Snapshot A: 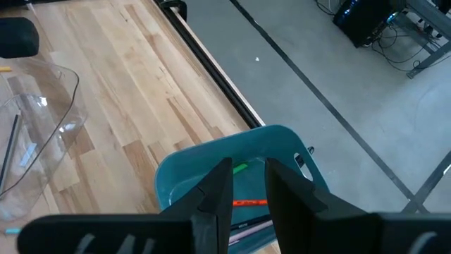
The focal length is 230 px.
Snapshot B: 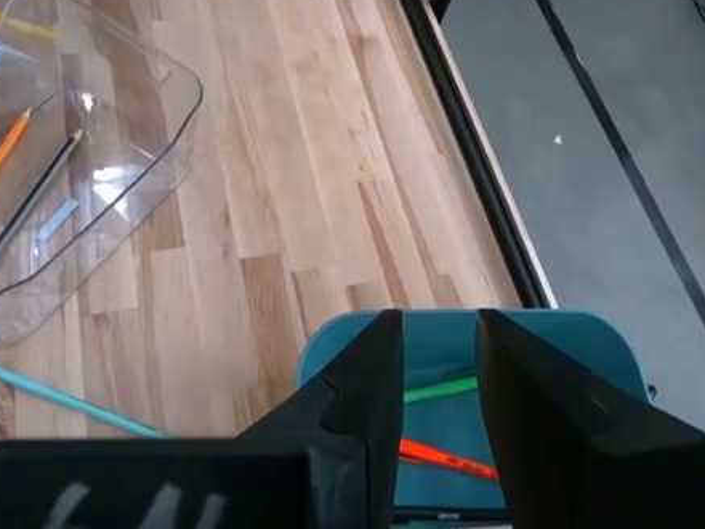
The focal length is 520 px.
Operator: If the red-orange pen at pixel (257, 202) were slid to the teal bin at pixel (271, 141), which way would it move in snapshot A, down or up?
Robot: Up
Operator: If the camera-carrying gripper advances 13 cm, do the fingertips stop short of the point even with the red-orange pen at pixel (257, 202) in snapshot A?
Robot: Yes
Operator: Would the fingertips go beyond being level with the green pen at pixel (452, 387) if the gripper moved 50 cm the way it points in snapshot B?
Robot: Yes
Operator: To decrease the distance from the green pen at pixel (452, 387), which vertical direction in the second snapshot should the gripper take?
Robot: Down
